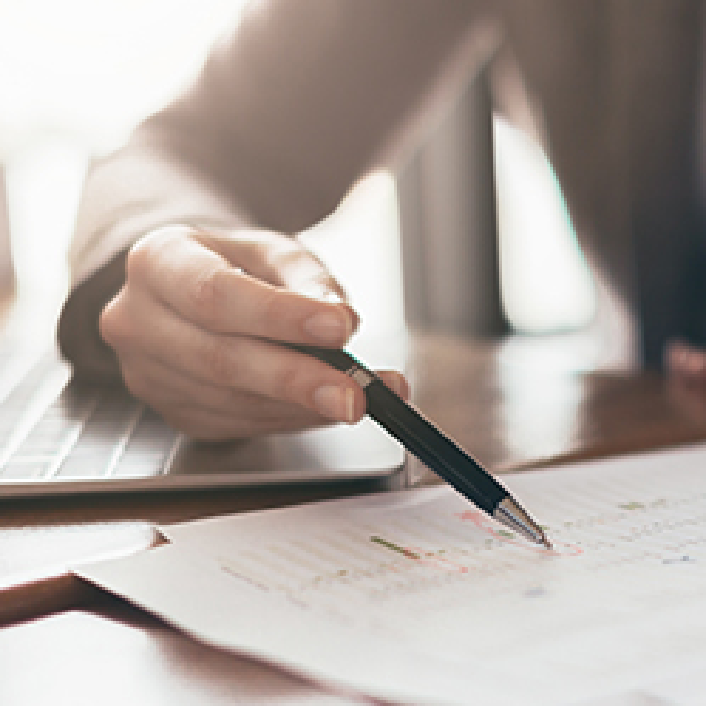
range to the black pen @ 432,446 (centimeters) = 51.8
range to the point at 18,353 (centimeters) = 73.8
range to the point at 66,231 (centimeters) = 70.8
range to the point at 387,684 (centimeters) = 39.0
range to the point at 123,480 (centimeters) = 55.9
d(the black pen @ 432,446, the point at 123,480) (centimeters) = 11.1
